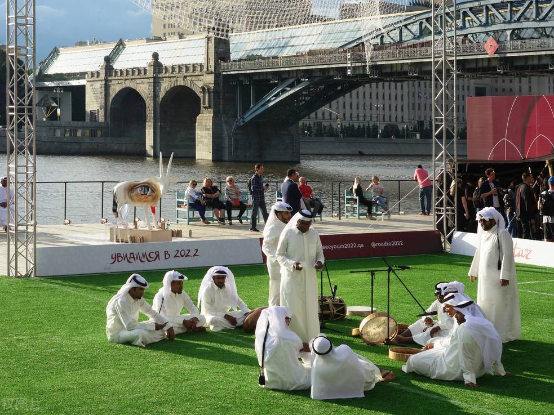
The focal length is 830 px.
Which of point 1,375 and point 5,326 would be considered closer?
point 1,375

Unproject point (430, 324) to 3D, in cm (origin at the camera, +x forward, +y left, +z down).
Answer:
(1040, -192, 147)

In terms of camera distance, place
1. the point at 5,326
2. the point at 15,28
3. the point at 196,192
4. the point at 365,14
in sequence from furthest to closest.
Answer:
the point at 365,14, the point at 196,192, the point at 15,28, the point at 5,326

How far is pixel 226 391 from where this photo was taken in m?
8.33

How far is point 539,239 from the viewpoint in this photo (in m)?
20.1

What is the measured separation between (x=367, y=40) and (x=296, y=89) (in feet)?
23.4

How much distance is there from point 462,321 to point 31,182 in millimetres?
9529

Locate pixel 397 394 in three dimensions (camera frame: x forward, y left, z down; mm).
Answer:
(8294, -1208, 1874)

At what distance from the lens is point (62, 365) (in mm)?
9326

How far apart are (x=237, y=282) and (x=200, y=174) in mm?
48754

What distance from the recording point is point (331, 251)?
18286mm

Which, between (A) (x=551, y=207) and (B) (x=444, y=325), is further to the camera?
(A) (x=551, y=207)

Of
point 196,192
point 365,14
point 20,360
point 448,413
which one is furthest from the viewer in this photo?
point 365,14

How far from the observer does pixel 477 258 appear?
10988mm

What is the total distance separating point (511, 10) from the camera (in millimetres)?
68768

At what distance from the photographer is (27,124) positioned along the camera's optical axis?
15.7m

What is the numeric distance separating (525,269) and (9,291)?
1010cm

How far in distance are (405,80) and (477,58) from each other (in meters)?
11.7

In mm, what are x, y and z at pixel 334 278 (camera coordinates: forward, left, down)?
(15739, -1093, 1350)

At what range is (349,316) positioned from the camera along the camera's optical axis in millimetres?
12129

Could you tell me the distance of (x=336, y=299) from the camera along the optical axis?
11824 millimetres

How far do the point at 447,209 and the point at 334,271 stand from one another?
4641mm

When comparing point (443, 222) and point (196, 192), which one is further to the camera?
point (196, 192)
